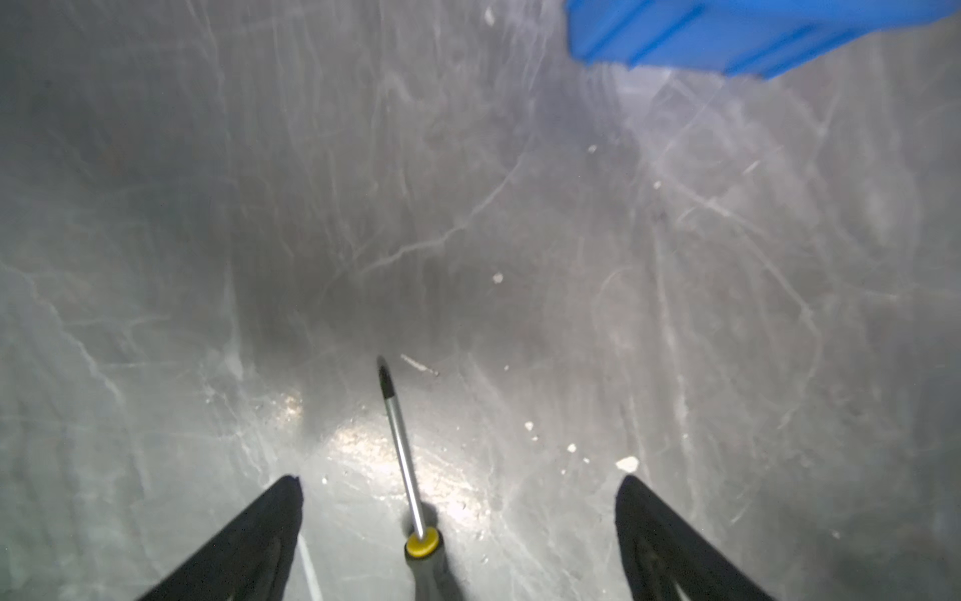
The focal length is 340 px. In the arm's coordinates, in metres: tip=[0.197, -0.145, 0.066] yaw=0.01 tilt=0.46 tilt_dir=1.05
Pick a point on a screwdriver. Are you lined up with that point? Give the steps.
Screwdriver: at (418, 545)
Where the gripper would land: (430, 412)
Error right in the image ≈ -0.007 m
Error up in the image ≈ -0.056 m
Image right, in the arm's axes = (cos(yaw), sin(yaw)) = (cos(0.01), sin(0.01)) = (1.000, 0.010)
Image up, in the arm's axes = (-sin(yaw), cos(yaw)) = (-0.010, 1.000)
Move = error right × image right + error up × image up = -0.007 × (1.000, 0.010) + (-0.056) × (-0.010, 1.000) = (-0.006, -0.056) m
New position = tip + move = (0.197, -0.145) + (-0.006, -0.056) = (0.191, -0.201) m
Length of the move = √((-0.006)² + (-0.056)²) = 0.056 m
Lined up (within 0.02 m)? 0.056 ≥ 0.02, so no
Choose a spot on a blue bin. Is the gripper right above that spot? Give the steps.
Blue bin: at (729, 36)
Where the gripper would land: (430, 412)
Error right in the image ≈ 0.118 m
Error up in the image ≈ 0.148 m
Image right, in the arm's axes = (cos(yaw), sin(yaw)) = (cos(0.01), sin(0.01)) = (1.000, 0.010)
Image up, in the arm's axes = (-sin(yaw), cos(yaw)) = (-0.010, 1.000)
Move = error right × image right + error up × image up = 0.118 × (1.000, 0.010) + 0.148 × (-0.010, 1.000) = (0.117, 0.149) m
New position = tip + move = (0.197, -0.145) + (0.117, 0.149) = (0.314, 0.004) m
Length of the move = √(0.117² + 0.149²) = 0.189 m
Lined up (within 0.02 m)? 0.189 ≥ 0.02, so no
